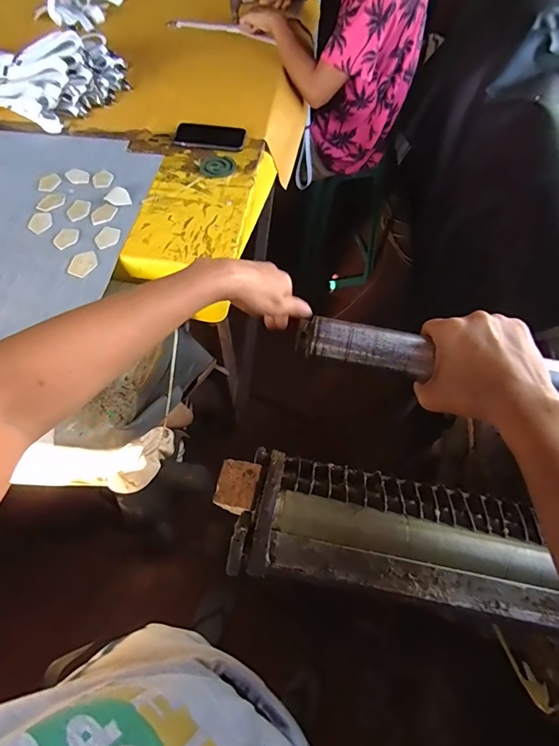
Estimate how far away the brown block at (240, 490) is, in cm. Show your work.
Opposite edges: (244, 461), (231, 513)
Physical span across the line of sight ~ 4.9 cm
Span in pixels = sqrt((244 - 231)**2 + (513 - 461)**2) = 54 px
Focal length ~ 410 px
Depth = focal length * physical span / span in pixels = 410 * 4.9 / 54 = 37.2 cm
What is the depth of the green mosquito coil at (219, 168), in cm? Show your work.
Opposite edges: (198, 167), (236, 166)
Physical span across the line of sight ~ 7.6 cm
Span in pixels = sqrt((236 - 198)**2 + (167 - 166)**2) = 38 px
Depth = focal length * physical span / span in pixels = 410 * 7.6 / 38 = 82.0 cm
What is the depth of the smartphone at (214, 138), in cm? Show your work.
Opposite edges: (174, 134), (244, 140)
Physical span across the line of sight ~ 15.3 cm
Span in pixels = sqrt((244 - 174)**2 + (140 - 134)**2) = 70 px
Depth = focal length * physical span / span in pixels = 410 * 15.3 / 70 = 89.6 cm
